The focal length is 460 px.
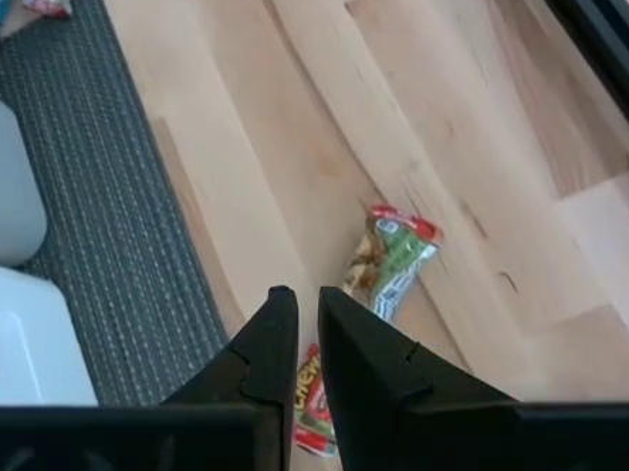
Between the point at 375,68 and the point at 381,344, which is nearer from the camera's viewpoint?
the point at 381,344

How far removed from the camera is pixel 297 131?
0.276 metres

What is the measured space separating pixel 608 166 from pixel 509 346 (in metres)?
0.105

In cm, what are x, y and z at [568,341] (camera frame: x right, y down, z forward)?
(12.3, 5.1, 23.7)

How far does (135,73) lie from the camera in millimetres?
299

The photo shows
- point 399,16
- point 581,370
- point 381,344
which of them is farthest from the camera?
point 399,16

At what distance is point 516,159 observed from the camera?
0.255m

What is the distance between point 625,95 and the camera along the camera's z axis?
25.0 cm

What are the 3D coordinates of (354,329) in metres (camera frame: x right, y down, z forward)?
(0.007, 0.017, 0.083)

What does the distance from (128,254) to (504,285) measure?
214 millimetres

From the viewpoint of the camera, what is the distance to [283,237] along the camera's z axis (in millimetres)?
266

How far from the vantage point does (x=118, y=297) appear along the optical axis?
27.3 centimetres

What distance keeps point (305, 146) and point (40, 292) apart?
17.6 centimetres

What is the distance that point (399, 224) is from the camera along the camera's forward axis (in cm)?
23.9

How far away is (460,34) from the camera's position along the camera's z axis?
272 millimetres

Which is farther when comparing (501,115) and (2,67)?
(2,67)

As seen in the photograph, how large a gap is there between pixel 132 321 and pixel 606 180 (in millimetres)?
269

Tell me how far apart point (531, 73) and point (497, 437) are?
26.5 centimetres

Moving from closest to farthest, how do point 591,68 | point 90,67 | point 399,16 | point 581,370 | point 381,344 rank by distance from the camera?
point 381,344 < point 581,370 < point 591,68 < point 399,16 < point 90,67

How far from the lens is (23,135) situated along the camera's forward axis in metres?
0.303

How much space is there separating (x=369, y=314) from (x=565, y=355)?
0.615ft

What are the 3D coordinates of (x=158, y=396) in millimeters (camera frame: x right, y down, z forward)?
(-90, 93, 259)

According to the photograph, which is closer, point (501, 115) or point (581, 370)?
point (581, 370)
